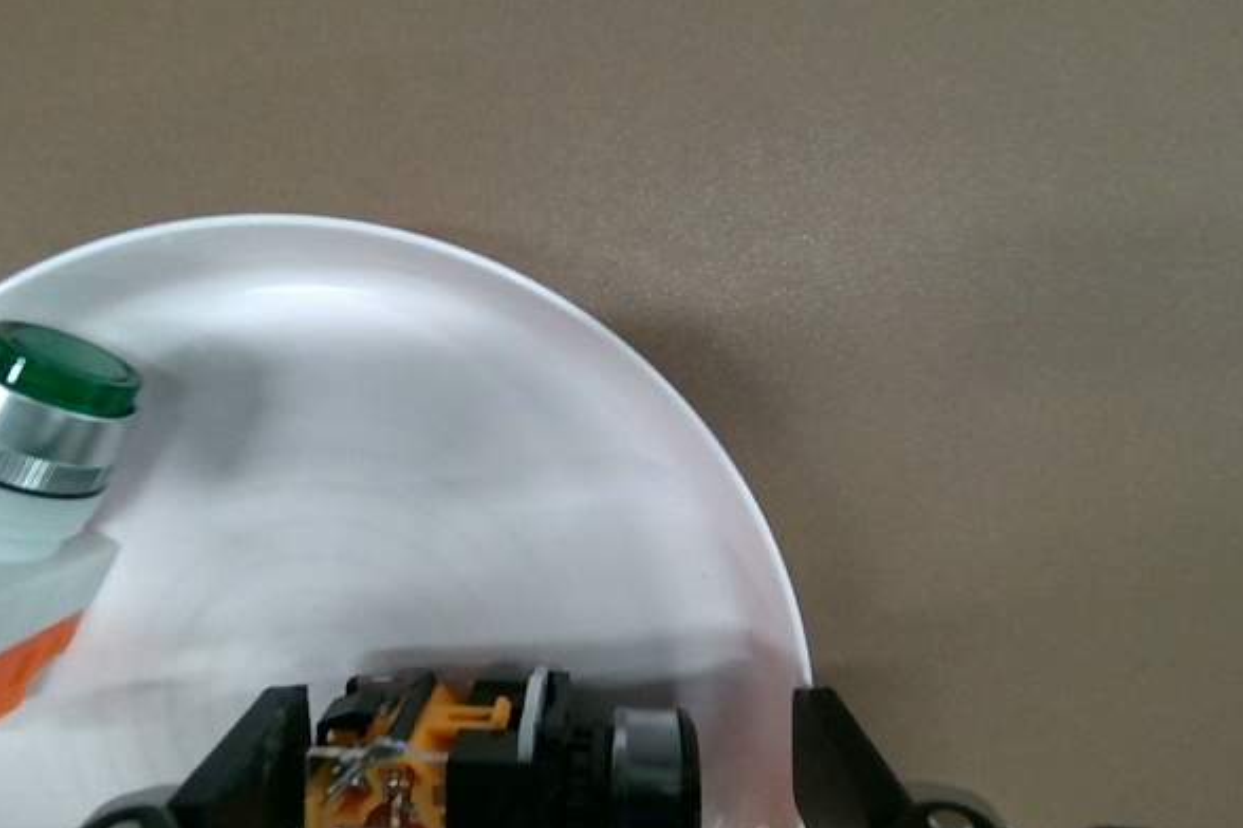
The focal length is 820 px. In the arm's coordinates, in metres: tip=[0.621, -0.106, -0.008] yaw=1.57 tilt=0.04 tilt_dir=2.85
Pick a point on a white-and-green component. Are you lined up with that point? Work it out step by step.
White-and-green component: at (17, 461)
Spot straight below the gripper: (551, 698)
Offset right in the image ~ -0.080 m
Offset up in the image ~ 0.054 m
Image right, in the arm's axes = (cos(yaw), sin(yaw)) = (cos(1.57), sin(1.57)) = (0.001, 1.000)
Image up, in the arm's axes = (-sin(yaw), cos(yaw)) = (-1.000, 0.001)
Move = offset right * image right + offset up * image up = -0.080 * (0.001, 1.000) + 0.054 * (-1.000, 0.001) = (-0.054, -0.080) m
Target = tip + move = (0.621, -0.106) + (-0.054, -0.080) = (0.567, -0.186) m
Distance to move = sqrt((-0.054)**2 + (-0.080)**2) = 0.097 m
Lined up (within 0.02 m)? 0.097 >= 0.02, so no
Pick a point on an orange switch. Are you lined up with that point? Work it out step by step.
Orange switch: at (493, 810)
Spot straight below the gripper: (551, 698)
Offset right in the image ~ -0.008 m
Offset up in the image ~ -0.005 m
Image right, in the arm's axes = (cos(yaw), sin(yaw)) = (cos(1.57), sin(1.57)) = (0.001, 1.000)
Image up, in the arm's axes = (-sin(yaw), cos(yaw)) = (-1.000, 0.001)
Move = offset right * image right + offset up * image up = -0.008 * (0.001, 1.000) + (-0.005) * (-1.000, 0.001) = (0.005, -0.008) m
Target = tip + move = (0.621, -0.106) + (0.005, -0.008) = (0.626, -0.114) m
Distance to move = sqrt(0.005**2 + (-0.008)**2) = 0.009 m
Lined up (within 0.02 m)? 0.009 < 0.02, so yes
